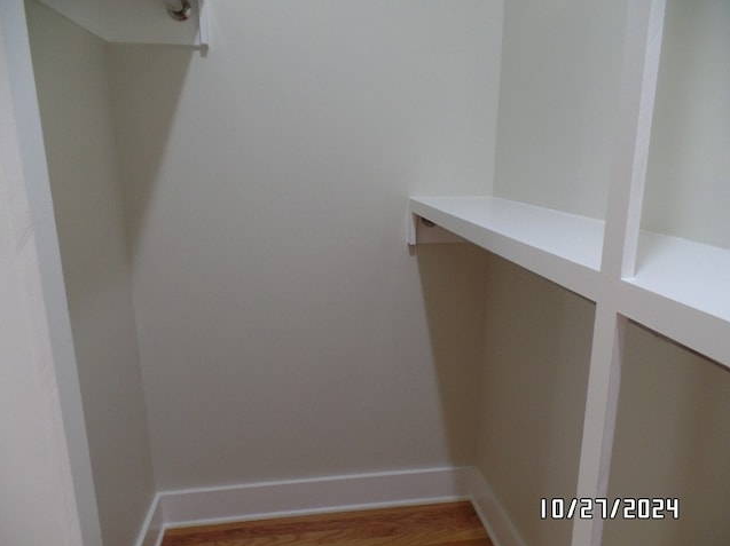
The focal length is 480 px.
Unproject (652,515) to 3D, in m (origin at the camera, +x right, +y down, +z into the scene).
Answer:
(0.46, 0.39, 0.77)

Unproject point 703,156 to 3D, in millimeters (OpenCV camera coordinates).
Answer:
(461, -159, 655)

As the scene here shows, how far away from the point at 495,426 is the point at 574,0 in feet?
3.65

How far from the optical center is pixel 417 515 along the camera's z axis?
4.97ft

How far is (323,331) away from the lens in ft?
4.63

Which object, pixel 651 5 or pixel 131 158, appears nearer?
pixel 651 5

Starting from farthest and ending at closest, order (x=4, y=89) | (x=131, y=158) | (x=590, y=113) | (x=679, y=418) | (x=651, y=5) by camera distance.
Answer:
(x=131, y=158) > (x=590, y=113) > (x=679, y=418) > (x=4, y=89) > (x=651, y=5)

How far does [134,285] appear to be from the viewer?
130 cm

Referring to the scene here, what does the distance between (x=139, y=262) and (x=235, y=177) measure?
0.35 m

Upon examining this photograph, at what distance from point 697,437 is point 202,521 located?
4.44 ft

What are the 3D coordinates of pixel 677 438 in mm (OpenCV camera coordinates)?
(467, 248, 716)

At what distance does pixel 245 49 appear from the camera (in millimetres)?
1207

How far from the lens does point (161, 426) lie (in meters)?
1.40

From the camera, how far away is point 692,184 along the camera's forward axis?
67 cm

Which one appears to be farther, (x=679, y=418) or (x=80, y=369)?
(x=80, y=369)

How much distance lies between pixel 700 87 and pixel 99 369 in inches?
47.4

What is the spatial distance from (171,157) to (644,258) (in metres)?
1.11

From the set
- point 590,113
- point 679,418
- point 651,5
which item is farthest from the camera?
point 590,113

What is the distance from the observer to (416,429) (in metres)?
1.54

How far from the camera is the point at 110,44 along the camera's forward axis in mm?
1158

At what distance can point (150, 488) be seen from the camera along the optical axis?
1.39 meters

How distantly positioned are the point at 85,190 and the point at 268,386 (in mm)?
727

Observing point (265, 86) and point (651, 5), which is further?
point (265, 86)
